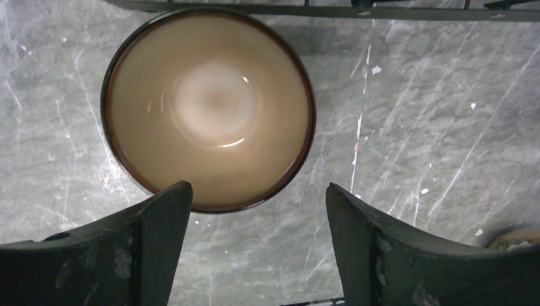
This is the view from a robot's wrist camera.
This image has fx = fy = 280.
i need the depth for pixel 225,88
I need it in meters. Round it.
0.19 meters.
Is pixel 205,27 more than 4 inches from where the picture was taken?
yes
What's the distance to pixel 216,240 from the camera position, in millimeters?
I'd estimate 264 millimeters.
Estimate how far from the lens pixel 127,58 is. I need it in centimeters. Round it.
It's roughly 14 centimeters from the lens.
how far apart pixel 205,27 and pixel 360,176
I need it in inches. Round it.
Somewhere around 8 inches.
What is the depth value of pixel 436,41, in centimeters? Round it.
Roughly 23 centimeters.
